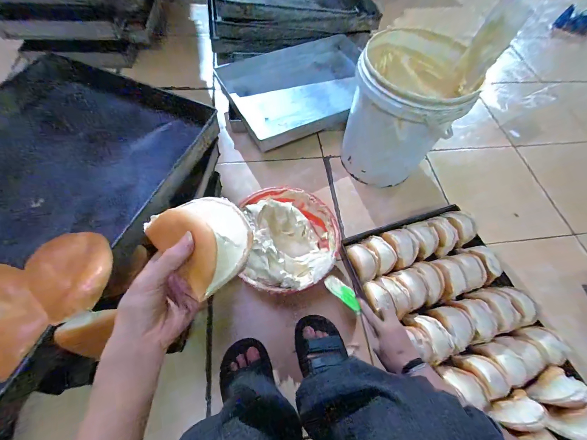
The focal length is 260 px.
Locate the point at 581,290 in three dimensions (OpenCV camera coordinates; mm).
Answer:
(868, 212, 777)

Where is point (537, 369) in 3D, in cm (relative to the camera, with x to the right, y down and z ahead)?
(57.0, 35.0, 60.3)

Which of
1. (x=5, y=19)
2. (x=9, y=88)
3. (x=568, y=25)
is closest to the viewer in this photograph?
(x=9, y=88)

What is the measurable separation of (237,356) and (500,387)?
600mm

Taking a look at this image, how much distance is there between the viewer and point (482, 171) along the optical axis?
1289 millimetres

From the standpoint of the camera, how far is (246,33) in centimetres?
111.2

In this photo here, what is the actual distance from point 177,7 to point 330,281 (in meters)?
1.403

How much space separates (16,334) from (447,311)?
2.643ft

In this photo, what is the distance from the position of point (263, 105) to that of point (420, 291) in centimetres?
80.5

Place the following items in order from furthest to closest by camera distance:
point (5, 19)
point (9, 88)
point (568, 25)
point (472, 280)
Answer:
point (568, 25) → point (5, 19) → point (472, 280) → point (9, 88)

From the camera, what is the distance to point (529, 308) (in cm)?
65.2

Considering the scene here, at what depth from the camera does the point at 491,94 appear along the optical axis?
1.302 metres

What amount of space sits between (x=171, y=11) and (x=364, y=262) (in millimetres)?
1383

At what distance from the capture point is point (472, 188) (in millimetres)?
1425

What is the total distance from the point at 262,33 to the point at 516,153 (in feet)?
3.838

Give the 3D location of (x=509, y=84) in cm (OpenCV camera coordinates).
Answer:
(104.3, -65.6, 124.6)

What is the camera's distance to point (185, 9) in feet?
3.969

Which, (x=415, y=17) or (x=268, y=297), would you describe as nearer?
(x=268, y=297)

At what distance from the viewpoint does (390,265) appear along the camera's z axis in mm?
708

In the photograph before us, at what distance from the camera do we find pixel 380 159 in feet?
2.610

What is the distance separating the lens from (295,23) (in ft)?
3.686

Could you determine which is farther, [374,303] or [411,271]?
[411,271]

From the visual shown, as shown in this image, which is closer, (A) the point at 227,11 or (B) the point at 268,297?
(B) the point at 268,297
